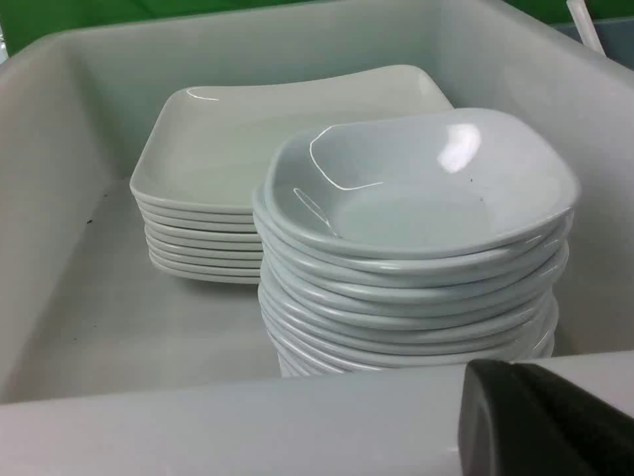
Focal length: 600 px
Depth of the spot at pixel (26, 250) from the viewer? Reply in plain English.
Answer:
15.9 inches.
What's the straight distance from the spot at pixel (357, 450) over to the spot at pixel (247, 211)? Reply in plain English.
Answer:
I get 9.5 inches.
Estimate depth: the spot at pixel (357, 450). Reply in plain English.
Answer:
That's 4.7 inches.
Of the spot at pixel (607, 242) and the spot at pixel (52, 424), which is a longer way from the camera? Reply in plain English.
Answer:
The spot at pixel (607, 242), I'd say.
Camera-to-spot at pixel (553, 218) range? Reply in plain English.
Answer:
It's roughly 8.2 inches from the lens.
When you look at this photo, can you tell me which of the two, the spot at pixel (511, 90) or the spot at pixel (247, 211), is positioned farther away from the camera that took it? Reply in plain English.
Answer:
It's the spot at pixel (511, 90).
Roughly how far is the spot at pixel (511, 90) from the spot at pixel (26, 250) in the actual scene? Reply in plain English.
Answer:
Somewhere around 13.9 inches.
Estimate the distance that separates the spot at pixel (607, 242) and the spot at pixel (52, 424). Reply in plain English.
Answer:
About 10.8 inches, straight-line.
